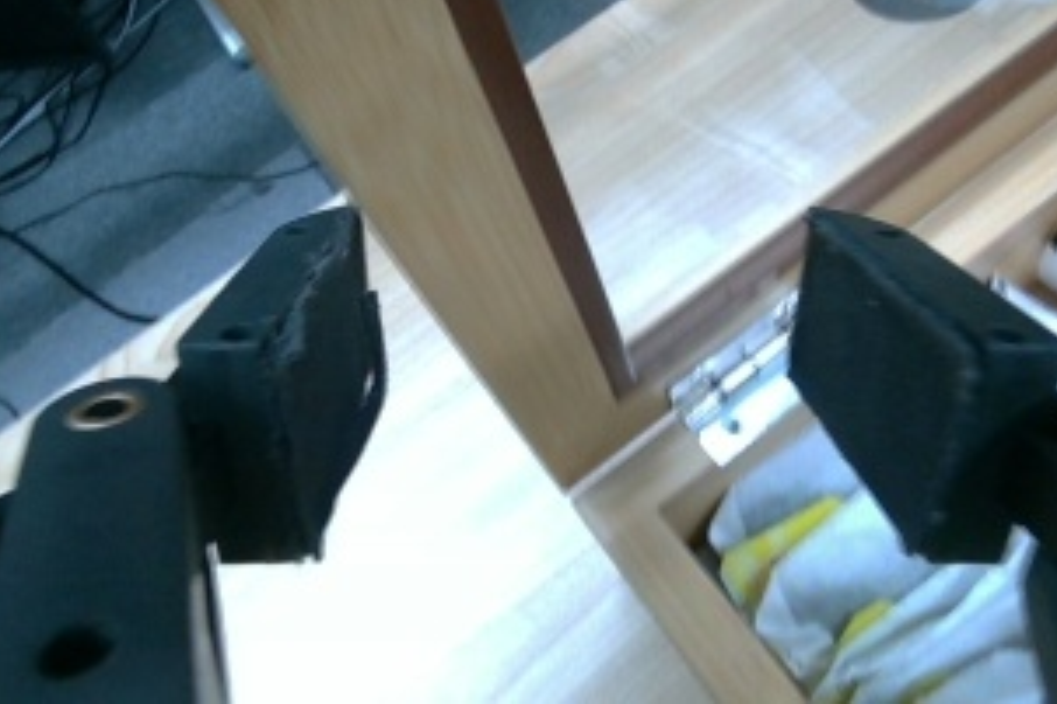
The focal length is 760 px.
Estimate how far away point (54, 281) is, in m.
1.289
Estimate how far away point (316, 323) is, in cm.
8.8
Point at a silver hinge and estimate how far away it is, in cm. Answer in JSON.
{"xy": [736, 397], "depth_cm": 15.3}
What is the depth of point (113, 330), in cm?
120.2
